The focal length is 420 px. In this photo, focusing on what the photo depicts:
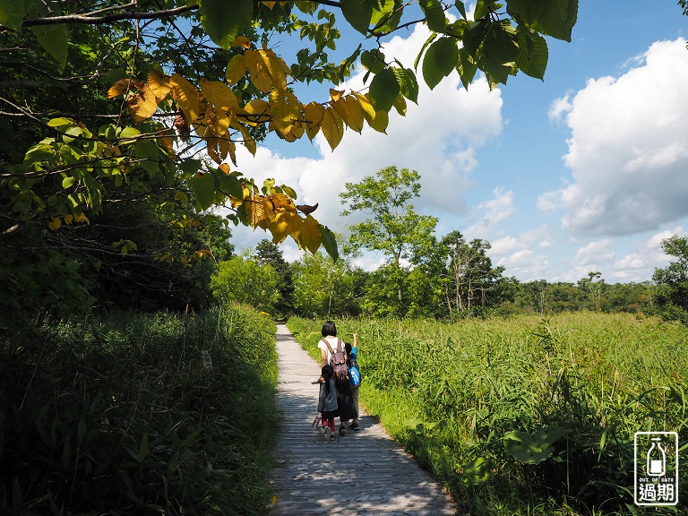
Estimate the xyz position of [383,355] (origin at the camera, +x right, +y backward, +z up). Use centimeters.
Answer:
(96, -1023, -235)

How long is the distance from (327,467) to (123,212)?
808cm

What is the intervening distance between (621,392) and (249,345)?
8012 mm

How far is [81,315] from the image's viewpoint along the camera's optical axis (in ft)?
25.3

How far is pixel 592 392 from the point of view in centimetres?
468

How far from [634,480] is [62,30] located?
438 cm

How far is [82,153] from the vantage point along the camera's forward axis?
2.65 m

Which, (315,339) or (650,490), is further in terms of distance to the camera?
(315,339)

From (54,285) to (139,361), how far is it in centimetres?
179

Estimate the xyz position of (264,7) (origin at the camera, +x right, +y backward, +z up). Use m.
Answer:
(-0.45, -2.40, 1.42)

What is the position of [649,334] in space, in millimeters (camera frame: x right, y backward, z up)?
(8224, -11359, -2059)

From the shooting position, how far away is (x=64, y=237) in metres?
5.47

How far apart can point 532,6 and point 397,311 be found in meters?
24.2

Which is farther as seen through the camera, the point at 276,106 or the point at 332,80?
the point at 332,80

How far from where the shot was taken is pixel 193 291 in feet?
52.5

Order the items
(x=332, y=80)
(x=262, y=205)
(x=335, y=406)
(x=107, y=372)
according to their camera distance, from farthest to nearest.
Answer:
(x=335, y=406)
(x=107, y=372)
(x=332, y=80)
(x=262, y=205)

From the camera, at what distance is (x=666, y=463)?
3158 mm

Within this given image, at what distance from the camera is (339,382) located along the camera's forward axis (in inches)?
242

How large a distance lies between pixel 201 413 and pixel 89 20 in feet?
12.9

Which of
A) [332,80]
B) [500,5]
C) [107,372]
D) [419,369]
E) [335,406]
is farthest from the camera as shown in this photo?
[419,369]

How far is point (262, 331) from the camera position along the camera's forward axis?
16219 mm

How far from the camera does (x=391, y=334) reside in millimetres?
11461

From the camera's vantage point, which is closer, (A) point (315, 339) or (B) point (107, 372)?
(B) point (107, 372)
